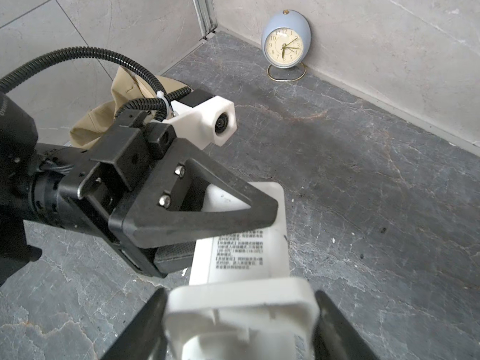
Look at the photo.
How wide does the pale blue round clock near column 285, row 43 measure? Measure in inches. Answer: Approximately 3.4 inches.
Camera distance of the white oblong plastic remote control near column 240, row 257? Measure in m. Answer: Approximately 0.131 meters.
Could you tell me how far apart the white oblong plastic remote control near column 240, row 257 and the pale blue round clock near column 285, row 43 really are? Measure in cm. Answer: Approximately 39.9 centimeters.
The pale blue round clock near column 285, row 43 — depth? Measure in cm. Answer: Approximately 43.2 centimeters.
